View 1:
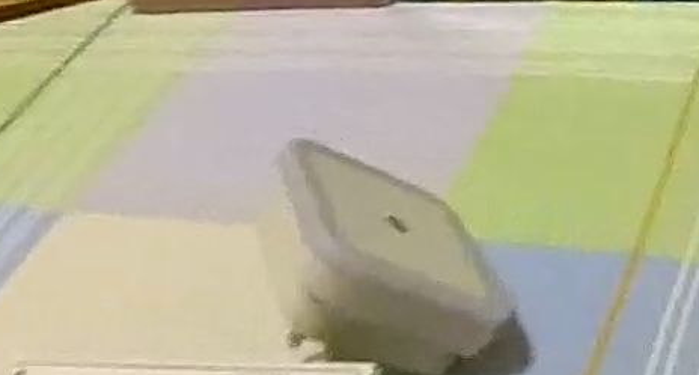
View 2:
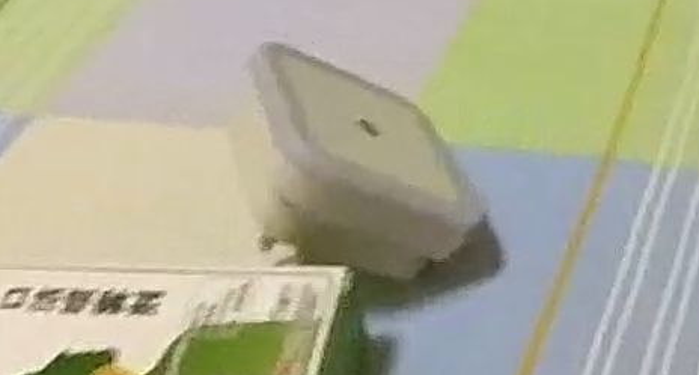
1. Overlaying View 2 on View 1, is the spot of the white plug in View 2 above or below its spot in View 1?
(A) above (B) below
(A) above
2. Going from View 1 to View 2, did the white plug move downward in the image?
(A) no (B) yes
(A) no
